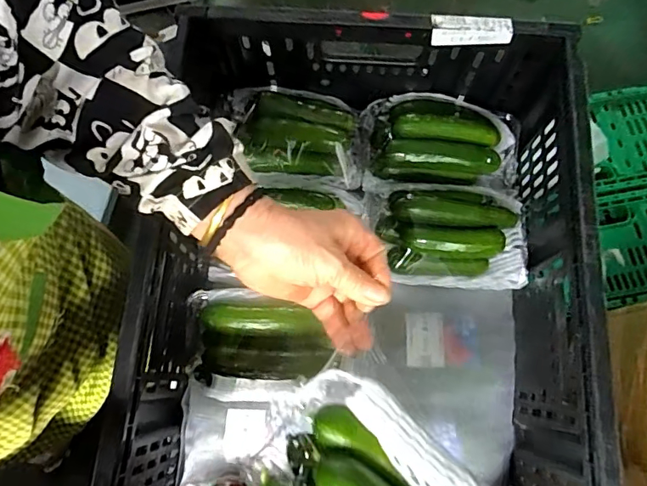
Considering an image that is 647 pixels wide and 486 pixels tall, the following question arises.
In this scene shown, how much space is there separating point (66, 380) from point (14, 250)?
1.038ft

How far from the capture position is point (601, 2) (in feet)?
4.73

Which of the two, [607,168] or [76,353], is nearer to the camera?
[76,353]

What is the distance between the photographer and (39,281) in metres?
0.40

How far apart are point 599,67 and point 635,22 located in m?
0.15

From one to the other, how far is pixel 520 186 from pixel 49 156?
1.540ft

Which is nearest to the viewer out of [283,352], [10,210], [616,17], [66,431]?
[10,210]

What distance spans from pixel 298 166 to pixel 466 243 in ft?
0.68

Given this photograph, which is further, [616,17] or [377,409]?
[616,17]

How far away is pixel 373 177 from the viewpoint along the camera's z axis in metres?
0.56

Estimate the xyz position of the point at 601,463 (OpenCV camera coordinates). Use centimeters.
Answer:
(20.5, 16.3, 35.5)

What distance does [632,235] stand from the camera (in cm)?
85.5

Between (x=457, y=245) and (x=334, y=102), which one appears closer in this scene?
(x=457, y=245)

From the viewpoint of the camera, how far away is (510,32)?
46.1cm

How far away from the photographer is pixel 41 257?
15.72 inches

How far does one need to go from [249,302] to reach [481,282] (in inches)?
9.70

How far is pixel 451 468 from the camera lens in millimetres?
298

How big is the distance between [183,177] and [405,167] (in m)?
0.29

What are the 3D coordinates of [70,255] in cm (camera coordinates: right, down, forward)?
(-24.7, 1.2, 46.8)

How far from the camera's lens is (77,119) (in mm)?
302

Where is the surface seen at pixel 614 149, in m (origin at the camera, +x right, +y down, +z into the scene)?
(0.533, -0.170, 0.880)

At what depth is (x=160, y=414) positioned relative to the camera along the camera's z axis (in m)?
0.47

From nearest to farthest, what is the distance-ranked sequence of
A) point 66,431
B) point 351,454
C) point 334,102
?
1. point 351,454
2. point 334,102
3. point 66,431
